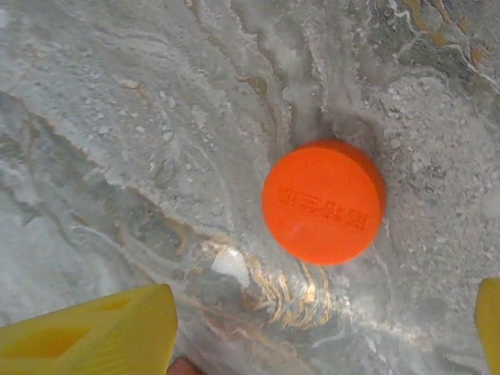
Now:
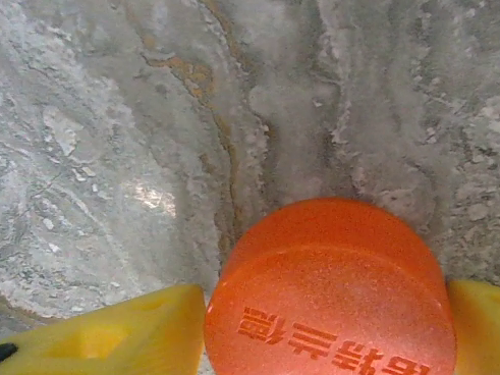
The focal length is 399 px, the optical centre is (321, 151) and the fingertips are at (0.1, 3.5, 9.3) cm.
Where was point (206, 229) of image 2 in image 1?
[263, 163]
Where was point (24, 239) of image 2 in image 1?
[176, 176]
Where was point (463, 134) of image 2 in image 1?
[381, 102]
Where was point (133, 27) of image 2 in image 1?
[233, 65]
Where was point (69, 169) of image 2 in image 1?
[200, 136]
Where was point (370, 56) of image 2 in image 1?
[334, 69]
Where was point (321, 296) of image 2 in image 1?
[315, 177]
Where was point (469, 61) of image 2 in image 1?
[378, 67]
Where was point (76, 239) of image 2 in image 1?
[201, 174]
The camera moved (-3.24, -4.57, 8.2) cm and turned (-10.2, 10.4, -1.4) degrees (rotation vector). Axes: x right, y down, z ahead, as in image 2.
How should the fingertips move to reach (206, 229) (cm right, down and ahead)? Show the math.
Same point in image 1: (263, 163)
Lens distortion: small
Corrected for the turn = (263, 163) rotated by (10.2, -10.4, 1.4) degrees = (185, 88)
Disparity in y = 88 - 229 = -141 px
Pixels from centre = 88 - 151 = -63 px
Depth = (focal length × move down - pixels from centre × move ahead) / disparity = (399 × (-4.57) - (-63) × 8.2) / (-141) = (-1823.43 - (-516.6)) / (-141) = -1306.83 / (-141) = 9.3 cm
Right of the camera = (x - centre x) × depth / focal length = (206 - 321) × 9.3 / 399 = -2.7 cm
Down from the camera = (y - centre y) × depth / focal length = (229 - 151) × 9.3 / 399 = 1.8 cm
From the fingertips = (right, down, depth) - fingertips = (-2.7, 1.8, 9.3) - (0.1, 3.5, 9.3) = (-2.8, -1.7, 0.0) cm
If I closed now, would that point be between the fingertips? maybe
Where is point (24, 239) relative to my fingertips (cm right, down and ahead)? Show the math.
Same point in image 1: (176, 176)
Lens distortion: small
Corrected for the turn = (176, 176) rotated by (10.2, -10.4, 1.4) degrees = (86, 99)
Disparity in y = 99 - 239 = -140 px
Pixels from centre = 99 - 151 = -52 px
Depth = (focal length × move down - pixels from centre × move ahead) / disparity = (399 × (-4.57) - (-52) × 8.2) / (-140) = (-1823.43 - (-426.4)) / (-140) = -1397.03 / (-140) = 10.0 cm
Right of the camera = (x - centre x) × depth / focal length = (24 - 321) × 10.0 / 399 = -7.4 cm
Down from the camera = (y - centre y) × depth / focal length = (239 - 151) × 10.0 / 399 = 2.2 cm
From the fingertips = (right, down, depth) - fingertips = (-7.4, 2.2, 10.0) - (0.1, 3.5, 9.3) = (-7.5, -1.3, 0.7) cm
If I closed now, would that point be between the fingertips? no
